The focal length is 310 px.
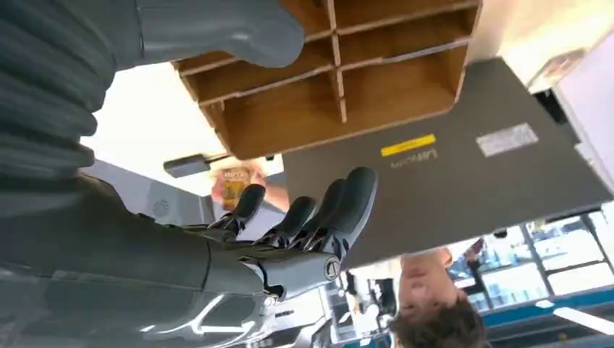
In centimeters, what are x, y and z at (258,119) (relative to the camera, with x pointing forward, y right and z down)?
(27.0, -4.3, -4.9)

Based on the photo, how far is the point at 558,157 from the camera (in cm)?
36.8

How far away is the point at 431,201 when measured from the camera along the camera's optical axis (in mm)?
384

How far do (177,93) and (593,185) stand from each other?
480 mm

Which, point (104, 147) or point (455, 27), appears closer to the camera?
point (455, 27)

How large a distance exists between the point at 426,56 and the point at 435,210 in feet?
0.609

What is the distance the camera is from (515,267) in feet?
16.166

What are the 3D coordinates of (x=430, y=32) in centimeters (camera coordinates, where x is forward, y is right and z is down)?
(22.2, 8.8, -10.3)

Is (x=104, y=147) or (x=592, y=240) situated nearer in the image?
(x=104, y=147)

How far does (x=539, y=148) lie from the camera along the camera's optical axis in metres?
0.379

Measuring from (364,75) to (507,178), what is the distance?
232 mm

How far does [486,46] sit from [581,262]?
236.01 inches

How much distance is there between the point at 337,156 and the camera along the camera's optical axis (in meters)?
0.458

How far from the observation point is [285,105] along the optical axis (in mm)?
273

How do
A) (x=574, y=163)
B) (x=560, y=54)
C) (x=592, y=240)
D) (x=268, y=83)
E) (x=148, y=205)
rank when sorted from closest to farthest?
(x=268, y=83) → (x=574, y=163) → (x=560, y=54) → (x=148, y=205) → (x=592, y=240)

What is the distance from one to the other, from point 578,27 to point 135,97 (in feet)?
2.007

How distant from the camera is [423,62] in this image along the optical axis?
0.275 metres

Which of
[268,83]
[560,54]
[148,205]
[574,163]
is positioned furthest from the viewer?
[148,205]

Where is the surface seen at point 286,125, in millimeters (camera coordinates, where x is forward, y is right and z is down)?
(266, -18, -43)

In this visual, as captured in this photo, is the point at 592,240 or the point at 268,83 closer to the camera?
the point at 268,83

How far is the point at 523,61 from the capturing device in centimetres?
51.1

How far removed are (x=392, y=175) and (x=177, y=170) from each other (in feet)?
1.231

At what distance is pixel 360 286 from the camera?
2045 mm
